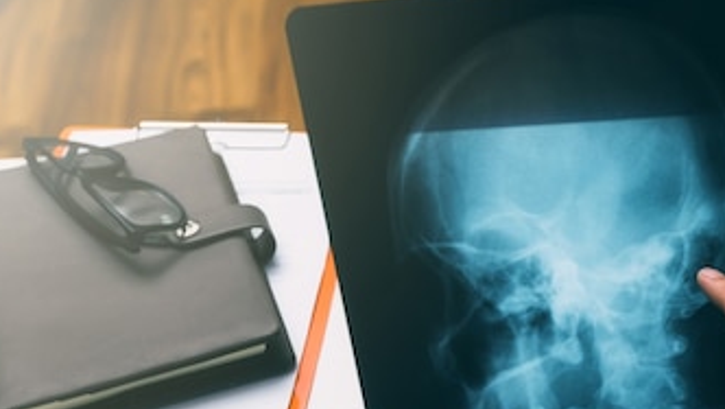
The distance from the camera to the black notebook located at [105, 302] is 88.2 cm.
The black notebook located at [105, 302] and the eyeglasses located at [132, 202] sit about 6.8 cm from each other.
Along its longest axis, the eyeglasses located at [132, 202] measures 15.0 cm.
